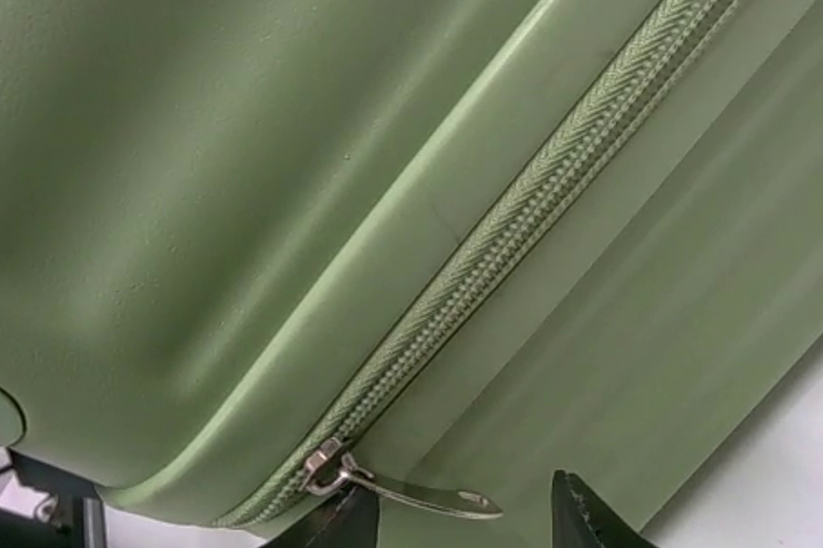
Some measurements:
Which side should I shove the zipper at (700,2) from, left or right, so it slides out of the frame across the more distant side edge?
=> right
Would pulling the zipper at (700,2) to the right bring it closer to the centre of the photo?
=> no
